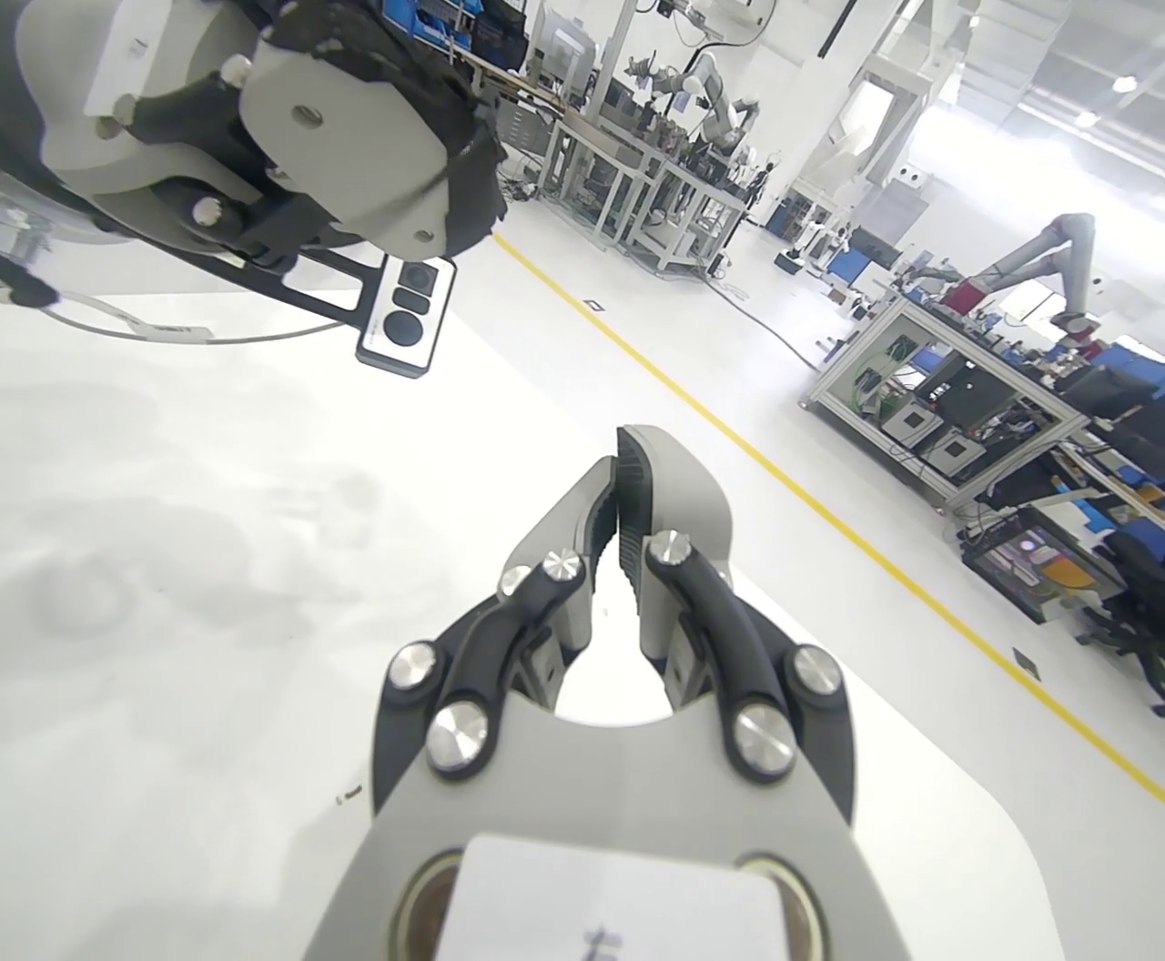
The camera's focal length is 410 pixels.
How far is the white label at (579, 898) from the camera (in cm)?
4.5
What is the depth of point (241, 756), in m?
0.22
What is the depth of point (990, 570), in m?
2.35
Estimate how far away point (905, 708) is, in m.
1.41
